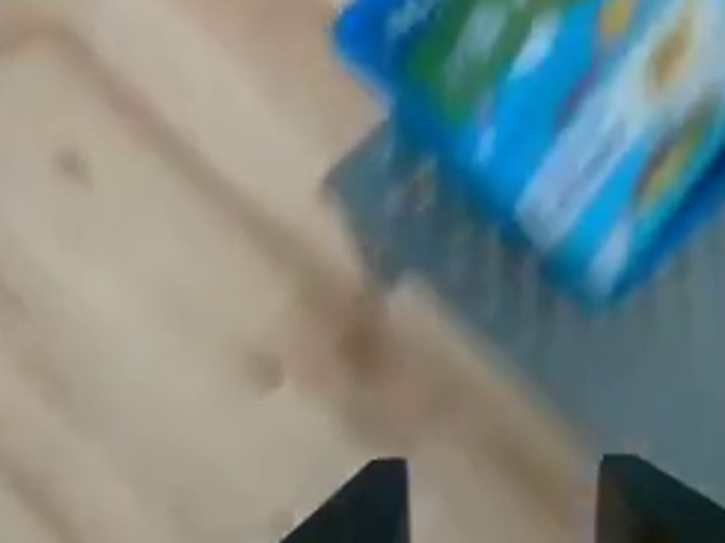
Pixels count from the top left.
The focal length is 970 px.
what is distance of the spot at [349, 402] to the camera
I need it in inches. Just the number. 18.4
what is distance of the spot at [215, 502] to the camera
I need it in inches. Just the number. 18.1
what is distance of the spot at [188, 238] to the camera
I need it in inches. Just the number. 19.4
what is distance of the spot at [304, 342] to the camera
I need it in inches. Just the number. 18.7
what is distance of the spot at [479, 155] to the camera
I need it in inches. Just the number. 12.7
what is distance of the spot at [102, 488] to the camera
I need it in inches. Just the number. 18.4
